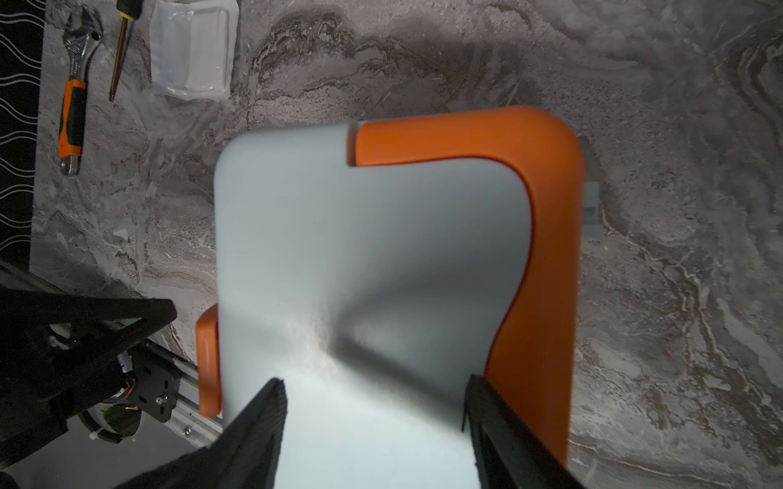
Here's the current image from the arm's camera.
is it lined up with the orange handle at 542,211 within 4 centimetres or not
No
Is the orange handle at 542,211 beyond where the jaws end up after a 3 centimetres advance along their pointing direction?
No
